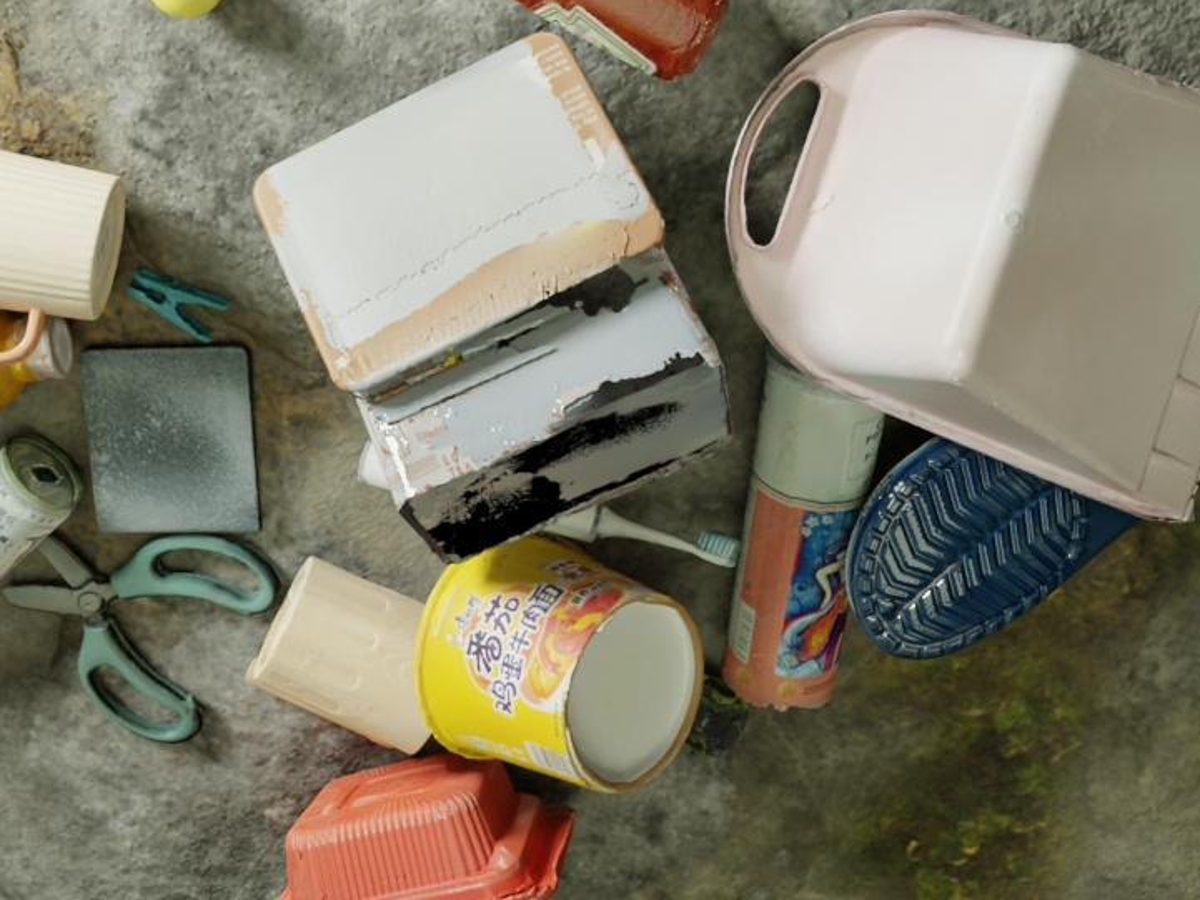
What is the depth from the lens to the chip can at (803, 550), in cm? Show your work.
Edge pixels: (824, 385), (775, 709)
Physical size across the view ≈ 18.7 cm
Size in pixels = sqrt((824 - 775)^2 + (709 - 385)^2) = 328 px
Focal length ≈ 1530 px
Distance from the camera = focal length * physical size / size in pixels = 1530 * 18.7 / 328 = 87.2 cm
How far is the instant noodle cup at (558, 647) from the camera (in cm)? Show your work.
Edge pixels: (414, 663), (703, 663)
Physical size across the view ≈ 16.1 cm
Size in pixels = 703 - 414 = 289 px
Distance from the camera = focal length * physical size / size in pixels = 1530 * 16.1 / 289 = 85.2 cm
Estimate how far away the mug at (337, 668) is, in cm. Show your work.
Edge pixels: (255, 657), (431, 738)
Physical size across the view ≈ 11.6 cm
Size in pixels = sqrt((431 - 255)^2 + (738 - 657)^2) = 194 px
Distance from the camera = focal length * physical size / size in pixels = 1530 * 11.6 / 194 = 91.5 cm
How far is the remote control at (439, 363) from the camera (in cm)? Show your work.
Edge pixels: (374, 414), (511, 317)
Physical size across the view ≈ 9.4 cm
Size in pixels = sqrt((511 - 374)^2 + (414 - 317)^2) = 168 px
Distance from the camera = focal length * physical size / size in pixels = 1530 * 9.4 / 168 = 85.6 cm
